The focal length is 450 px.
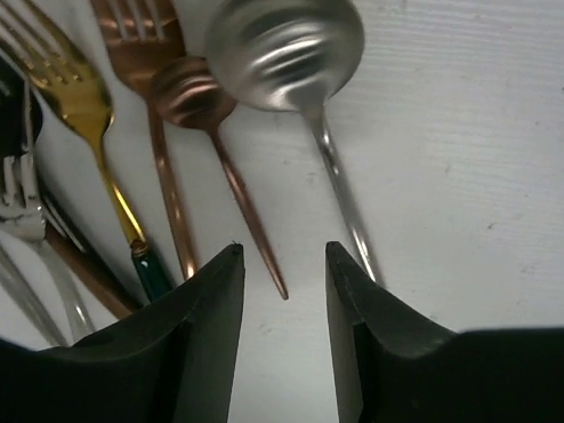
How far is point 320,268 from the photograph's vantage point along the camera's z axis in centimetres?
20.9

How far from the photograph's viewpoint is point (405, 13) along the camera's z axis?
142 mm

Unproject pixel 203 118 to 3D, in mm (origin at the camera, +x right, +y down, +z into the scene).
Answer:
(-28, -33, 160)

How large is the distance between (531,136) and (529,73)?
1.02 inches

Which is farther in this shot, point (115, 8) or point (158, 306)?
point (115, 8)

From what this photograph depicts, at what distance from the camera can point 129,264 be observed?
20.6 cm

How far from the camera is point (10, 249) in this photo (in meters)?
0.206

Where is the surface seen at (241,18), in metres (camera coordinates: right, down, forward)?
(-0.012, -0.057, 0.132)

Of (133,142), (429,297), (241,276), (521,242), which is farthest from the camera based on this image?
(429,297)

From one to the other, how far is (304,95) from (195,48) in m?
0.040

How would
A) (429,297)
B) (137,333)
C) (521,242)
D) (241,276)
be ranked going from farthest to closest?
(429,297), (521,242), (241,276), (137,333)

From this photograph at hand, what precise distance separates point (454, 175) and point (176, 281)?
132 millimetres

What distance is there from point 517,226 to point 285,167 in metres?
0.105

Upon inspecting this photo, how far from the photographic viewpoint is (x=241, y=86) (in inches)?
5.68

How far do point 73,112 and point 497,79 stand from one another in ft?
0.496

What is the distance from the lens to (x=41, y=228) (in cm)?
17.7

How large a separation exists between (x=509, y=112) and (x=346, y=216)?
74 millimetres

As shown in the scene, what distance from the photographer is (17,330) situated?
239mm

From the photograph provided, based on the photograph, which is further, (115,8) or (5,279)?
(5,279)

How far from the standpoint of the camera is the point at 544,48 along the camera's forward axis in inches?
5.78

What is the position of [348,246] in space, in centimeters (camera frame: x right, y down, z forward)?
(3.0, 1.5, 20.1)

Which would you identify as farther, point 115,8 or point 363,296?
point 115,8

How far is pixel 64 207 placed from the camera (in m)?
0.190
